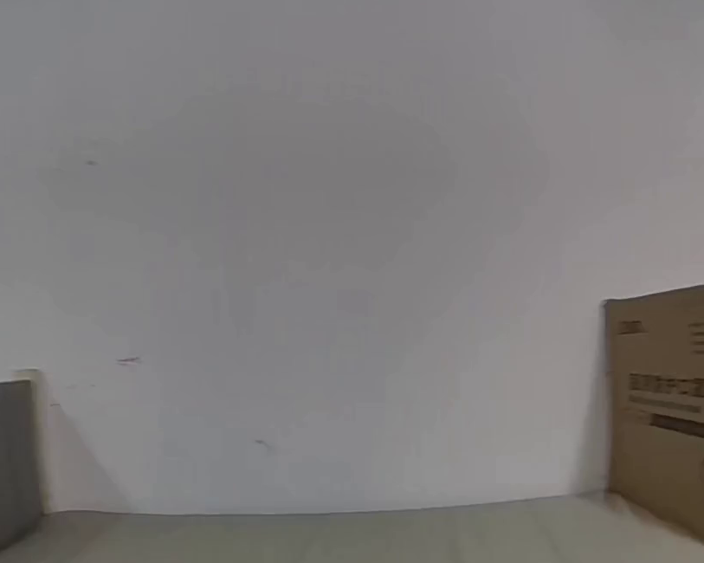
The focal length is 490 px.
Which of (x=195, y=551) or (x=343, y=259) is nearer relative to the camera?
(x=195, y=551)

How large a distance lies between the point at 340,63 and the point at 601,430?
119.1cm

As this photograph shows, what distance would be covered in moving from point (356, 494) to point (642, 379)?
2.532ft

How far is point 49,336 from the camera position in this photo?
110.9cm

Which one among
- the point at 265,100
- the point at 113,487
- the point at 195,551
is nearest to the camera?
the point at 195,551

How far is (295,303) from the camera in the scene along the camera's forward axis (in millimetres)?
1183

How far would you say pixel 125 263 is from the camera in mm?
1158

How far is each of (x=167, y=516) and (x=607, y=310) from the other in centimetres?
127.0

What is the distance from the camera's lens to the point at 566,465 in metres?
1.193

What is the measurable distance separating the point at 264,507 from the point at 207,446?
210 mm

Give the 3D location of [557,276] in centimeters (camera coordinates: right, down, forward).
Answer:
(54.6, -2.9, 126.0)

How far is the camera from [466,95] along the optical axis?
1310 mm

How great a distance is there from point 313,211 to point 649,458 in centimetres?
101.7

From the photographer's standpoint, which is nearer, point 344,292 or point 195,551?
point 195,551

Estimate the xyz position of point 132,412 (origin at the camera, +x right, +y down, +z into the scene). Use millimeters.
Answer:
(-542, 322, 1104)

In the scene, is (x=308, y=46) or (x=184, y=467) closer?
(x=184, y=467)

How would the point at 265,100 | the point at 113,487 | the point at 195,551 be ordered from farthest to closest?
the point at 265,100
the point at 113,487
the point at 195,551

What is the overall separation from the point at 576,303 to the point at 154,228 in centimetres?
111.3

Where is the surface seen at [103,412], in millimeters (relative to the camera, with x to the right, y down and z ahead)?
(-624, 325, 1095)

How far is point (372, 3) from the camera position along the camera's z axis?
1333mm

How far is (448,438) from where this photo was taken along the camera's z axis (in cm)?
117.0

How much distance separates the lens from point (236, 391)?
3.734 ft

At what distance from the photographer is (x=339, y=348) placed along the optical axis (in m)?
1.177
